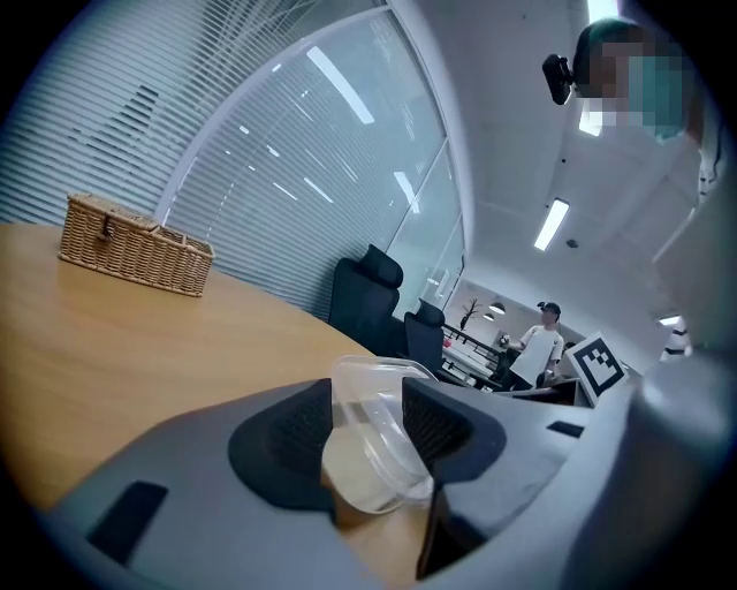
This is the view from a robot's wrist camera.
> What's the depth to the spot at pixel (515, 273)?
344 centimetres
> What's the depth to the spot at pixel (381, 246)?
115 centimetres
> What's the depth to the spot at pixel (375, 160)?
79 centimetres
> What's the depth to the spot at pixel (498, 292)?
362 centimetres
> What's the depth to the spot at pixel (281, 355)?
29 centimetres
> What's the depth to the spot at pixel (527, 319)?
342 centimetres
